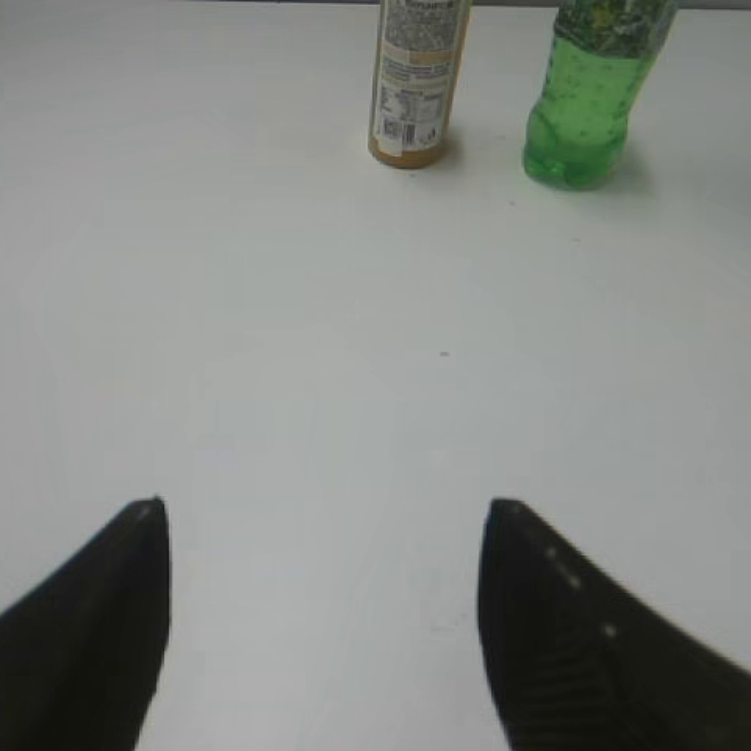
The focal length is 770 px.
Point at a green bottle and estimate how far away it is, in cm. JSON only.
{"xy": [587, 94], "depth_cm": 45.0}
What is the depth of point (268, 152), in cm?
52.9
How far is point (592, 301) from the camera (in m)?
0.445
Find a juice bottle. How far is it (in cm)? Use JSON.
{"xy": [415, 94], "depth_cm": 47.1}
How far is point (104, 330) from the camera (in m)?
0.432
